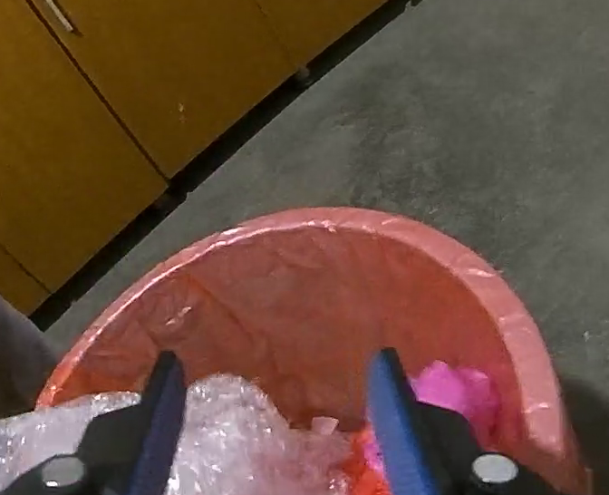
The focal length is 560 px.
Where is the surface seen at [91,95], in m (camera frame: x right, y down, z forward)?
(-0.432, -0.308, 1.044)

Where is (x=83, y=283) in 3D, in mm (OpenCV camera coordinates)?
(-510, 86, 1221)

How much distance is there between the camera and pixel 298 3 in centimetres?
121.9

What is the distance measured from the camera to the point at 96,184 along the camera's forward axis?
3.710 feet

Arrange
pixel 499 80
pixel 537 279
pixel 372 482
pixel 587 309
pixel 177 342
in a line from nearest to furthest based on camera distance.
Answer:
pixel 372 482, pixel 177 342, pixel 587 309, pixel 537 279, pixel 499 80

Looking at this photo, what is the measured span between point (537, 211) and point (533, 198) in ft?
0.089

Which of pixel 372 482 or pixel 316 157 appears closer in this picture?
pixel 372 482

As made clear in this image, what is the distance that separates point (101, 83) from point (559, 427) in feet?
3.555

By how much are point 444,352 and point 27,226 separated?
1027mm

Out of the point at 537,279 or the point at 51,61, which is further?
the point at 51,61

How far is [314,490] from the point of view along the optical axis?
275 millimetres

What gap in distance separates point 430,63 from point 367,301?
103.5 cm

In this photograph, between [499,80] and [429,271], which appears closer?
[429,271]

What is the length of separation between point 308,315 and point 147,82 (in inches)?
36.18

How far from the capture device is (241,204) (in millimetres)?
1170

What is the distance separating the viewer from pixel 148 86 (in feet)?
3.628

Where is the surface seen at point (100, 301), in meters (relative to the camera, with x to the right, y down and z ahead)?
(-0.448, 0.121, 1.167)

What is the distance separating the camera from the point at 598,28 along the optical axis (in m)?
1.034

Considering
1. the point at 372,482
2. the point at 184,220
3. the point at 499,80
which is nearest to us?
the point at 372,482

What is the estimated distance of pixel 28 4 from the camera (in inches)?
35.11

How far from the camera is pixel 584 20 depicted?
1.070m

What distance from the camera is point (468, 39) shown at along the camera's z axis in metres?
1.206

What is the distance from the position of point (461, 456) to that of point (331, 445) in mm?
240
